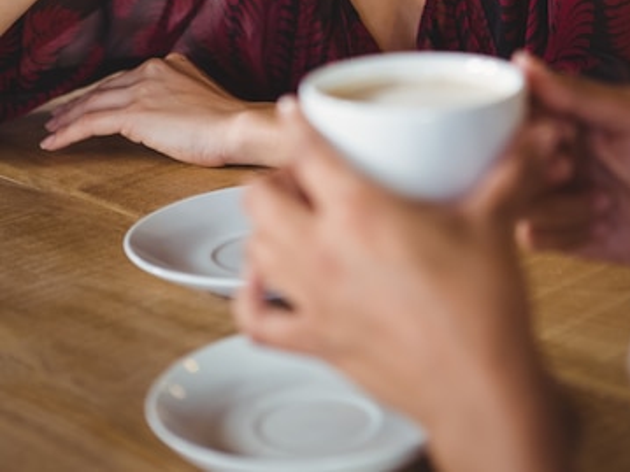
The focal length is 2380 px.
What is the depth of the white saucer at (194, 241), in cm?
100.3
